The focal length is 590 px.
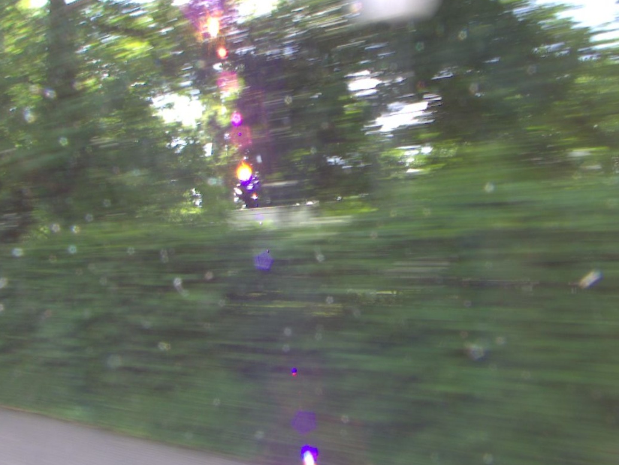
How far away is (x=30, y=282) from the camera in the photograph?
648cm

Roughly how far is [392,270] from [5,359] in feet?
16.7

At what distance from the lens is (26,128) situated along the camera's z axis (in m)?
6.89

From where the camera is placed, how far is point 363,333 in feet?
14.2

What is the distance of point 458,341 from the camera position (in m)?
3.83

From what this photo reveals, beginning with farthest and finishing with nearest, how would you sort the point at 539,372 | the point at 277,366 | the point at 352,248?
the point at 277,366 > the point at 352,248 > the point at 539,372

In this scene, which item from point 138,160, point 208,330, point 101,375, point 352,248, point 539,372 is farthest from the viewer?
point 138,160

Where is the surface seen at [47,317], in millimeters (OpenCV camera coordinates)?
(-2970, 913, 6420)

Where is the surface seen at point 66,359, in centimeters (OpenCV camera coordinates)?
(-260, 130, 606)

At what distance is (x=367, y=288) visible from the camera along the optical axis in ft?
13.6

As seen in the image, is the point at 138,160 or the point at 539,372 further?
the point at 138,160

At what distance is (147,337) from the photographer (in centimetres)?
542

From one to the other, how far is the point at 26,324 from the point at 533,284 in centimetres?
544

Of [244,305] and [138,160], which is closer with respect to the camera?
[244,305]

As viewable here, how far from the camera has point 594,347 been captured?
354 cm

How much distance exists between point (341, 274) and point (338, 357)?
61 cm

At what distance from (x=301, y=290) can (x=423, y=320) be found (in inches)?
42.5

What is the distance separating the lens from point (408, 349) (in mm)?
4153

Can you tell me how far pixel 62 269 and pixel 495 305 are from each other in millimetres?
4616

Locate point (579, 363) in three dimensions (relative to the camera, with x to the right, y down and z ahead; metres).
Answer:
(1.59, 0.75, 3.55)

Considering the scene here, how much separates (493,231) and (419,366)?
1.07m

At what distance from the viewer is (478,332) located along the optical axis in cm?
368

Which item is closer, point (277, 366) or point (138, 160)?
point (277, 366)
